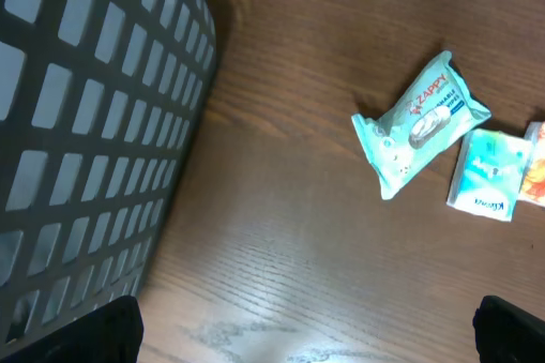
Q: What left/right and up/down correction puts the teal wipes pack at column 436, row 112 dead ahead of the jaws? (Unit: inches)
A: right: 4.4 in; up: 0.2 in
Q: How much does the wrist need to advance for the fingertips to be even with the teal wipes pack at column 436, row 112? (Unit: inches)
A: about 8.9 in
